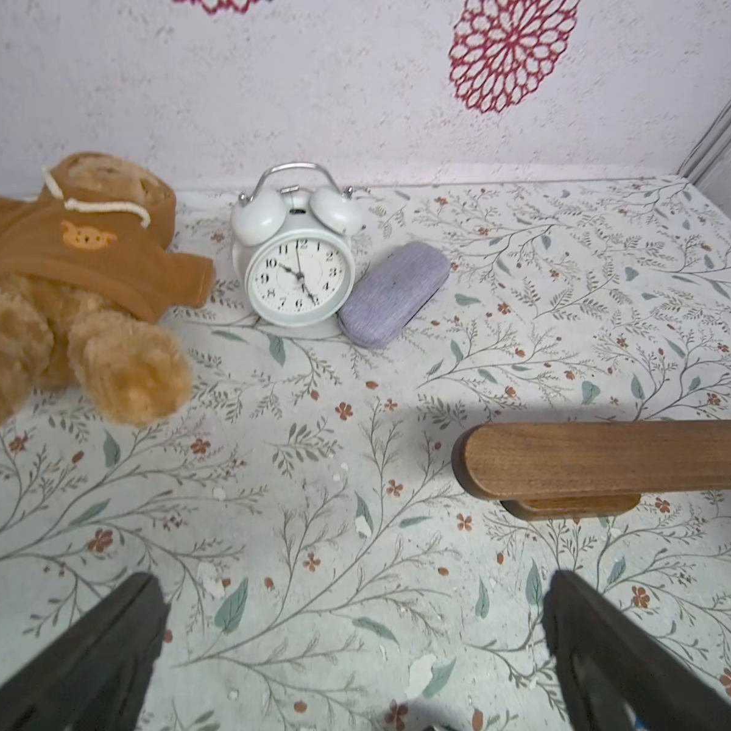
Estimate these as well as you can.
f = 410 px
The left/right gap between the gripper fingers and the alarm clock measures 5.7 cm left.
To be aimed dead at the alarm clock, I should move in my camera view up.
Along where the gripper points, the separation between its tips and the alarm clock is 27.5 cm.
